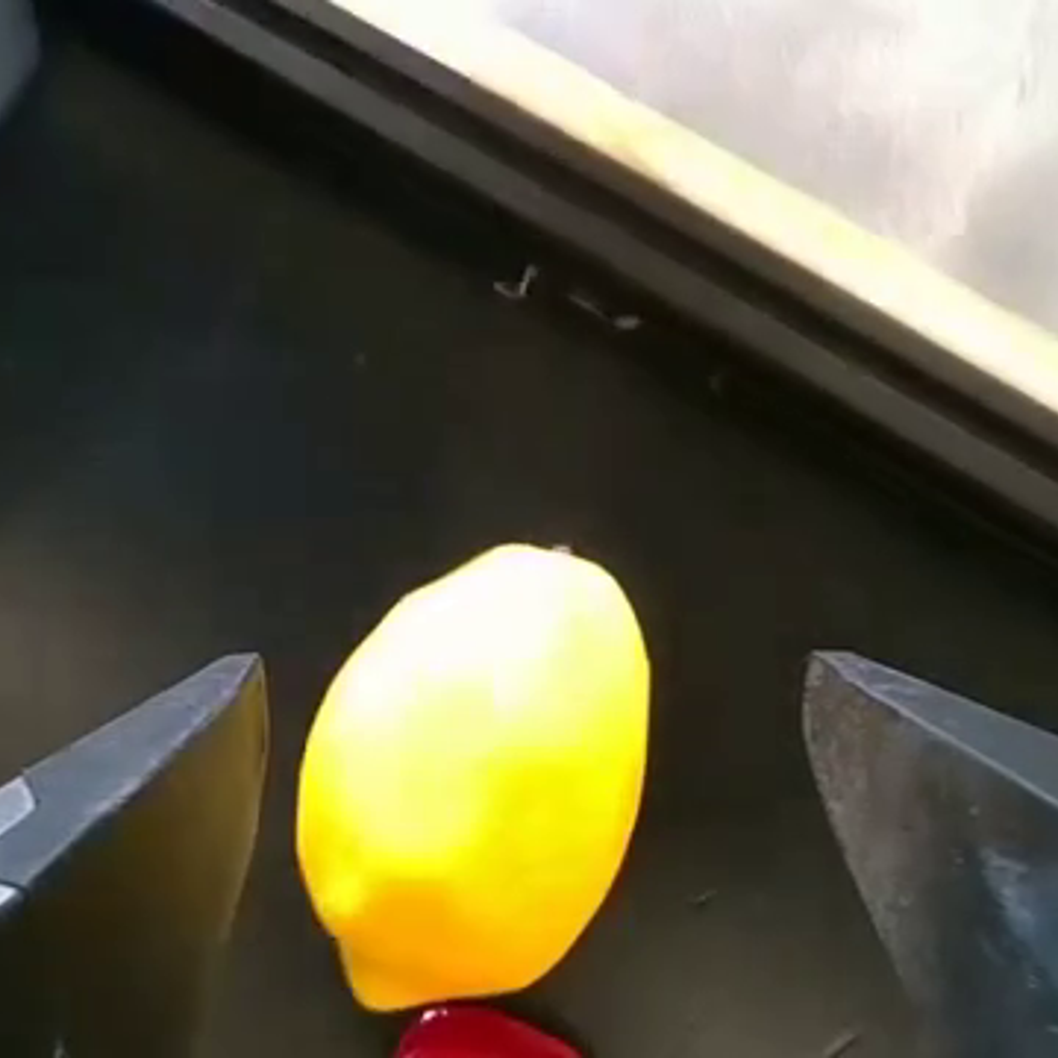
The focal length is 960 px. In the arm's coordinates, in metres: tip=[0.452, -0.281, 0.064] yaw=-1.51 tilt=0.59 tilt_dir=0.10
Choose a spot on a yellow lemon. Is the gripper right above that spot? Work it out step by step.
Yellow lemon: at (477, 771)
Going straight down, the gripper lands at: (550, 703)
Error right in the picture ≈ -0.010 m
Error up in the picture ≈ -0.008 m
Picture right, in the arm's axes = (cos(yaw), sin(yaw)) = (cos(-1.51), sin(-1.51)) = (0.061, -0.998)
Picture up, in the arm's axes = (-sin(yaw), cos(yaw)) = (0.998, 0.061)
Move = error right · picture right + error up · picture up = -0.010 · (0.061, -0.998) + (-0.008) · (0.998, 0.061) = (-0.009, 0.009) m
Goal = tip + move = (0.452, -0.281) + (-0.009, 0.009) = (0.443, -0.272) m
Distance to move = √((-0.009)² + 0.009²) = 0.013 m
Lined up (within 0.02 m)? 0.013 < 0.02, so yes
